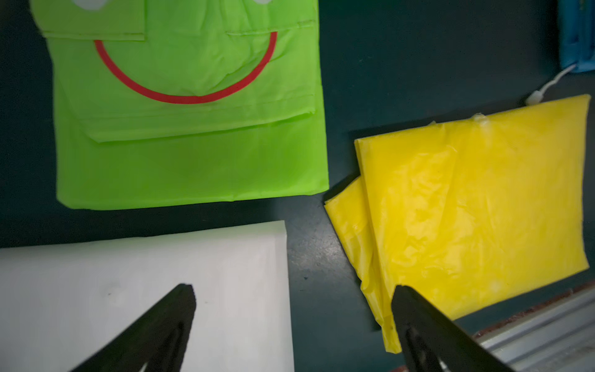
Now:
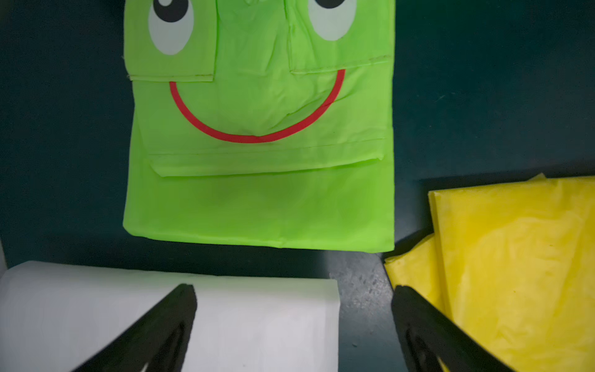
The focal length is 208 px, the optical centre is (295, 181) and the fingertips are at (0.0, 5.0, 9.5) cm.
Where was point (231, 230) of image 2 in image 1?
[181, 190]
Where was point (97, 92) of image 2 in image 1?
out of view
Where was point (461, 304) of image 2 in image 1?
[381, 226]
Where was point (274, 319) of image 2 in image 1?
[229, 259]
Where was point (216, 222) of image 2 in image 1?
[164, 184]
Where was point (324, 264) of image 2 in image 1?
[272, 211]
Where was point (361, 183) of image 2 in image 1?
[299, 135]
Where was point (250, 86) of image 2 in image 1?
[186, 47]
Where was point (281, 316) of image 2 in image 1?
[236, 255]
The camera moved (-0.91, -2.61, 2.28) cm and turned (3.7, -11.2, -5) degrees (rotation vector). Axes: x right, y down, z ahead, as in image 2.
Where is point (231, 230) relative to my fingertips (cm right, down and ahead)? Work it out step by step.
Same point in image 1: (181, 190)
Lens distortion: small
Corrected for the turn = (181, 190) rotated by (-3.7, 11.2, 5) degrees = (228, 195)
Shift in y = 195 - 230 = -35 px
Pixels from centre = 195 - 181 = 14 px
Depth = (focal length · move down - pixels from centre · move ahead) / shift = (208 · (-2.61) - 14 · 2.28) / (-35) = (-542.88 - 31.92) / (-35) = -574.8 / (-35) = 16.4 cm
Right of the camera ≈ -5.0 cm
Down from the camera ≈ 3.6 cm
From the fingertips = (right, down, depth) - fingertips = (-5.0, 3.6, 16.4) - (0.0, 5.0, 9.5) = (-5.0, -1.4, 6.9) cm
If I closed now, would that point be between the fingertips? no
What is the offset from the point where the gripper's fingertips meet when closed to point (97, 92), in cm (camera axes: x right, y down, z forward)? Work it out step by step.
Same point in image 1: out of view, so can't triangulate
Depth by eye ≈ 19.0 cm
Right of the camera ≈ -18.2 cm
Down from the camera ≈ -7.6 cm
From the fingertips = (right, down, depth) - fingertips = (-18.2, -7.6, 19.0) - (0.0, 5.0, 9.5) = (-18.2, -12.6, 9.5) cm
If I closed now, would that point be between the fingertips? no
